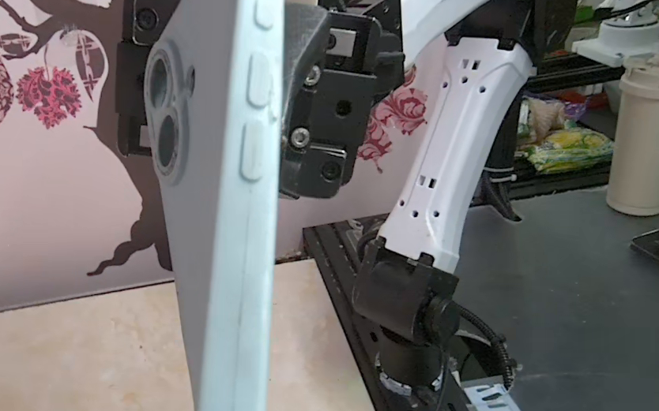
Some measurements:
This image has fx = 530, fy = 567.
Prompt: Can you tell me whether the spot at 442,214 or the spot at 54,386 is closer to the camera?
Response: spot at 442,214

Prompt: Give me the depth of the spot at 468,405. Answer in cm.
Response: 57.5

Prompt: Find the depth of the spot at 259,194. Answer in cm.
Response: 8.1

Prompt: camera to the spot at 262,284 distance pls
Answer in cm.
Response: 7.9

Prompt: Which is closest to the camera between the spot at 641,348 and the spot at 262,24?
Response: spot at 262,24

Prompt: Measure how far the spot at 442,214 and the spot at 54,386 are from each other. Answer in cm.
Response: 48.4

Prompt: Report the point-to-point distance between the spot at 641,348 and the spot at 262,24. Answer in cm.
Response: 67.3

